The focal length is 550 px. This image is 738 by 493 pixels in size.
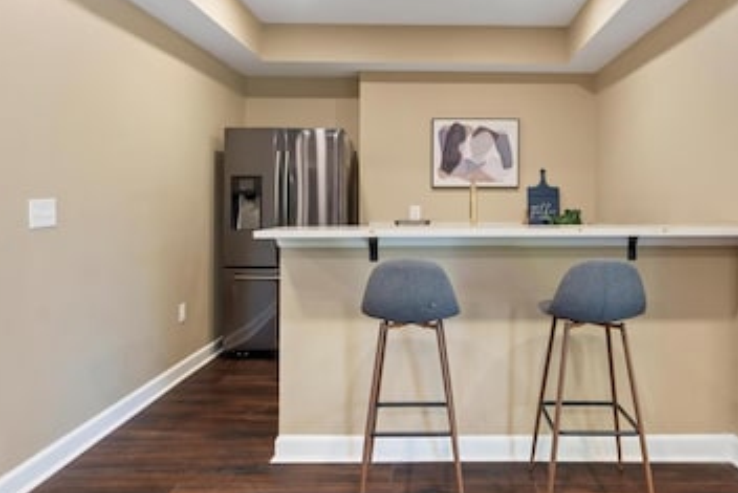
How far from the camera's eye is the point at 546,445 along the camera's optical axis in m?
2.53

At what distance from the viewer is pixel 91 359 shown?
2.96 m

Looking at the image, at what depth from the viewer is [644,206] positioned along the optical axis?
11.4ft

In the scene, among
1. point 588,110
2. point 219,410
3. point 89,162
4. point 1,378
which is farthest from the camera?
point 588,110

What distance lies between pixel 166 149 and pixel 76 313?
1248 millimetres

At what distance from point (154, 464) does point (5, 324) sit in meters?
0.89

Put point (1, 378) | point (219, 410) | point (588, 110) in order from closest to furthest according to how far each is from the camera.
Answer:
point (1, 378)
point (219, 410)
point (588, 110)

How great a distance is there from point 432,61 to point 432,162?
0.90m

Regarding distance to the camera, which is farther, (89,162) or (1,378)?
(89,162)

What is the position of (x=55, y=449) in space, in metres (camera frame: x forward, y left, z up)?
(2.71, 1.35, -0.87)

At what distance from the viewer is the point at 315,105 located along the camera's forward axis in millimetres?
5104

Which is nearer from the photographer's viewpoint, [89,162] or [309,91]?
[89,162]

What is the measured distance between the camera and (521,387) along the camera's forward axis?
253 centimetres

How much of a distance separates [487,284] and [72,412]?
2.01 metres

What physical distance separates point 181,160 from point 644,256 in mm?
2979

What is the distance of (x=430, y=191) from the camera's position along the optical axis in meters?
4.83

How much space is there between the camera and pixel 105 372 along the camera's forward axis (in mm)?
3091

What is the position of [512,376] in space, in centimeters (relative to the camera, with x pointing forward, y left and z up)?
(253, -67, -59)

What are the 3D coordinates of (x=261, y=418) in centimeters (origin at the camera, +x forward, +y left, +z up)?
(319, 56, -91)

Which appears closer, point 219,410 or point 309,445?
point 309,445

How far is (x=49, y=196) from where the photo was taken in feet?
8.44

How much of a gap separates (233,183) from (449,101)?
1.94 meters

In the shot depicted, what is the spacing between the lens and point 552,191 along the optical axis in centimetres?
315
